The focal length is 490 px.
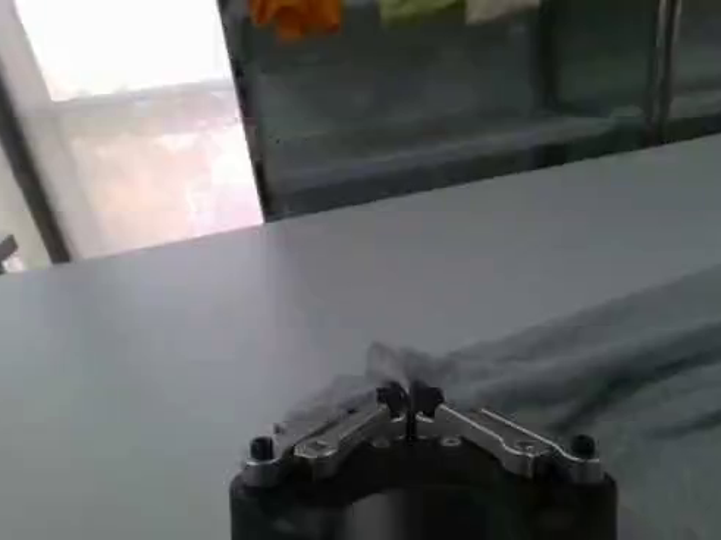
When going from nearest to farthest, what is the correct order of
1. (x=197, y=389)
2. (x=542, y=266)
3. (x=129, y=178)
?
(x=197, y=389), (x=542, y=266), (x=129, y=178)

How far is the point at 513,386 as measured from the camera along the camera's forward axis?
231 mm

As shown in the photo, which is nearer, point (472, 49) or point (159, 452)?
point (159, 452)

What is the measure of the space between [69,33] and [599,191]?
5.031 feet

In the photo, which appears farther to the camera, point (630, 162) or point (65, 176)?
point (65, 176)

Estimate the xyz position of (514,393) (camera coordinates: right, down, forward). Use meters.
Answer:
(0.074, 0.060, 0.229)

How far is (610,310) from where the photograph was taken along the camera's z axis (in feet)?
0.99

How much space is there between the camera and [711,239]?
0.39 m

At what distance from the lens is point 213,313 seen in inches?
15.21

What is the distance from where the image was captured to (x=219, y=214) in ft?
5.49

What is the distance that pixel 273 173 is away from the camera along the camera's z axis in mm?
1141

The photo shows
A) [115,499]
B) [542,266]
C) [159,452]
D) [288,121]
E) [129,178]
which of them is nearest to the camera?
[115,499]

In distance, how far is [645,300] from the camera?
310mm

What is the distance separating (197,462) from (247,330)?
125 mm

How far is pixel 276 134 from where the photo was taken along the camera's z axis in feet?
4.69

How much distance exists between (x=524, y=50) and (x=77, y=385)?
5.153 feet

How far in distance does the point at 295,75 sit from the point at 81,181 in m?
0.78

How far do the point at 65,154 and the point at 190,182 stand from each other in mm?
374

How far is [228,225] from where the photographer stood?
5.532ft

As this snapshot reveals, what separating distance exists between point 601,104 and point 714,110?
311mm

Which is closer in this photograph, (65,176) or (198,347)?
(198,347)

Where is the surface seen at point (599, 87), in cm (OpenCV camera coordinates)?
(68.5, -52.3, 136.1)

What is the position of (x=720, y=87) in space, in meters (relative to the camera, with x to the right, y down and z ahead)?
(1.121, -0.570, 1.465)
